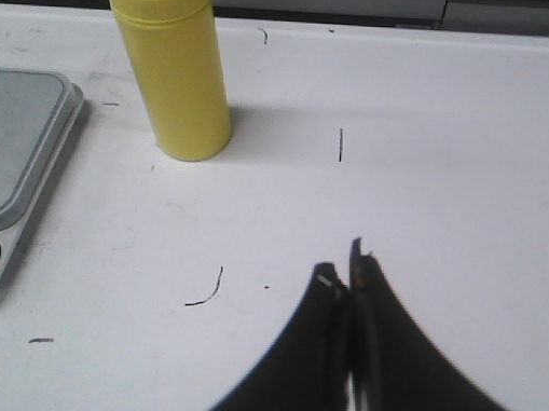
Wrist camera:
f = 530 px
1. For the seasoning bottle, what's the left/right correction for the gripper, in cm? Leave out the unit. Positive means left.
11.1
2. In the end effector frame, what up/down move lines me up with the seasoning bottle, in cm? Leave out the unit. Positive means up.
1.3
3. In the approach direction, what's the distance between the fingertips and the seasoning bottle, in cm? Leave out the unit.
24.8
